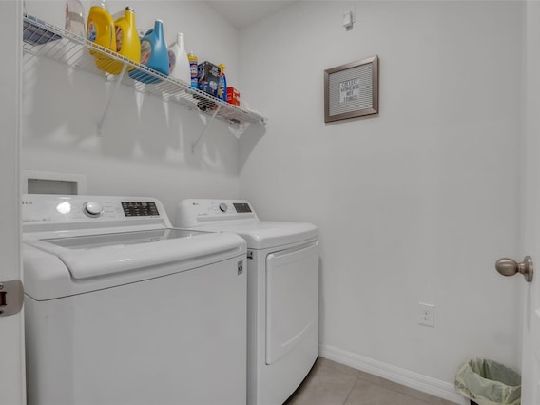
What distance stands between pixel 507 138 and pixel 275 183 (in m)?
1.45

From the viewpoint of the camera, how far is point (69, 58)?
1387 mm

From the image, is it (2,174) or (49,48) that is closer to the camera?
(2,174)

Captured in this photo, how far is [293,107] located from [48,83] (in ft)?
4.77

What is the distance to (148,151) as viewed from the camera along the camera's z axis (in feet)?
5.90

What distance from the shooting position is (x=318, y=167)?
2.00m

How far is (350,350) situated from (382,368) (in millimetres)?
218

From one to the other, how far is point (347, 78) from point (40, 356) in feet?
6.57

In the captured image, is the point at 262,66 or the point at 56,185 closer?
the point at 56,185

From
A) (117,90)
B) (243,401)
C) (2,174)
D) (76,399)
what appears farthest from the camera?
(117,90)

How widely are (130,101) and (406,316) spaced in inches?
82.8

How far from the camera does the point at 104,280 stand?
0.76 meters

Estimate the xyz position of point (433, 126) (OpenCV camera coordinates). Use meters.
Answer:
(0.95, -0.44, 1.57)

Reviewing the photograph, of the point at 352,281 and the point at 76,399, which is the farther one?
the point at 352,281

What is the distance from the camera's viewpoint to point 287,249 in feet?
4.81

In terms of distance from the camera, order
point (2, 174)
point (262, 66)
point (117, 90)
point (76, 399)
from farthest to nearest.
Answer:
point (262, 66), point (117, 90), point (76, 399), point (2, 174)

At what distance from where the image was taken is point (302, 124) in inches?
81.5

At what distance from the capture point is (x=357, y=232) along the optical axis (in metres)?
1.83

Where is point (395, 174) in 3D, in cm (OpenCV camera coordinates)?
(79, -18, 170)

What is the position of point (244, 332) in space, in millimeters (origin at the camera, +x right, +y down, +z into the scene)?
(-109, 576, 1238)

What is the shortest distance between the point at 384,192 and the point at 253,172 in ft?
3.53

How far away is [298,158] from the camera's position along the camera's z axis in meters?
2.09

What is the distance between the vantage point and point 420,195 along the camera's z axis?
1611 millimetres
